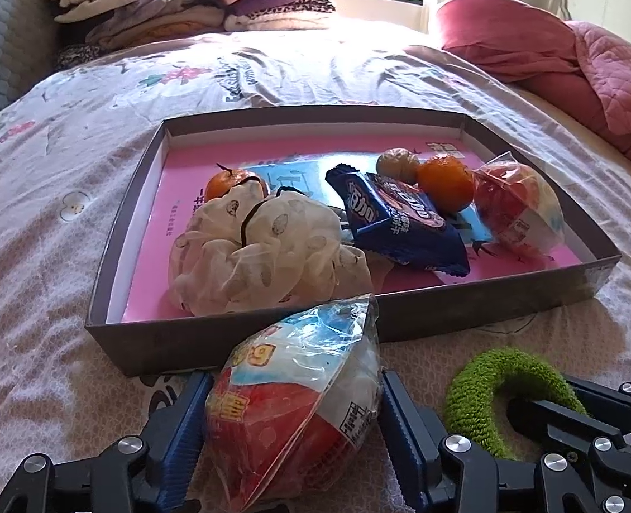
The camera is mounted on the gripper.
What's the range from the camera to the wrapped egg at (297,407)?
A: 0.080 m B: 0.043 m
A
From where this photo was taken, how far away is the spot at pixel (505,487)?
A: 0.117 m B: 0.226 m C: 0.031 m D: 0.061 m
D
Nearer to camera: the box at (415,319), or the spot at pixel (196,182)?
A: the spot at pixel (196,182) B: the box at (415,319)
B
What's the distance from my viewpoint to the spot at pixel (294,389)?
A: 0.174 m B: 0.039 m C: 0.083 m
C
